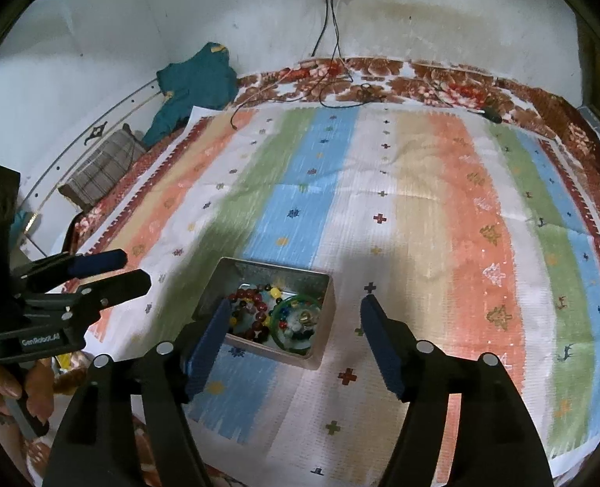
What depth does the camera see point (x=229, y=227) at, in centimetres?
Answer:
40.9 cm from the camera.
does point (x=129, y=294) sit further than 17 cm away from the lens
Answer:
no
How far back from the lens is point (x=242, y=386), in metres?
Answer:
About 0.238 m from the camera.
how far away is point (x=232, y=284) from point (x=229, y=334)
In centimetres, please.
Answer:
It's about 9.6 cm.
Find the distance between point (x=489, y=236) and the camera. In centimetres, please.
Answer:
Around 29.1 cm.
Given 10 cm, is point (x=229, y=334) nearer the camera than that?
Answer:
no
